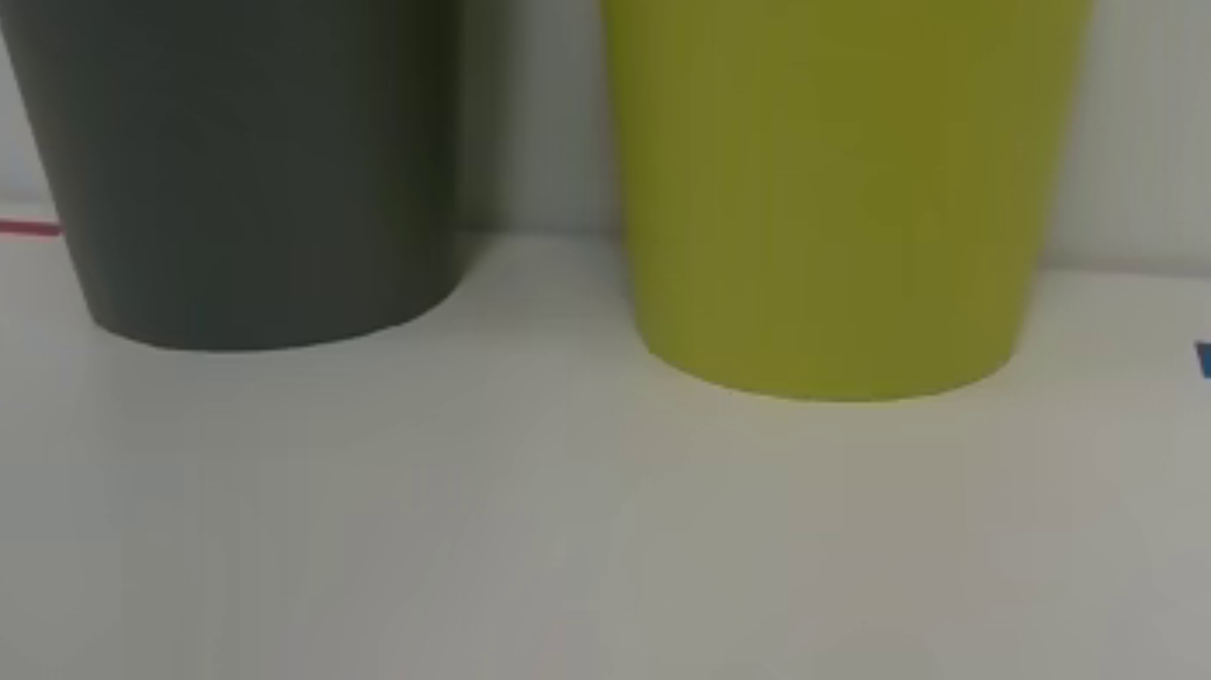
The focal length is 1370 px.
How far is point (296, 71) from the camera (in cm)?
48.7
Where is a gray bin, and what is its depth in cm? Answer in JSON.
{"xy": [244, 15], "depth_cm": 47.0}
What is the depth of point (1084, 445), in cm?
47.1
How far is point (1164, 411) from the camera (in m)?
0.498
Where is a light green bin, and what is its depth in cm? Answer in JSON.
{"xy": [841, 32], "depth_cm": 43.0}
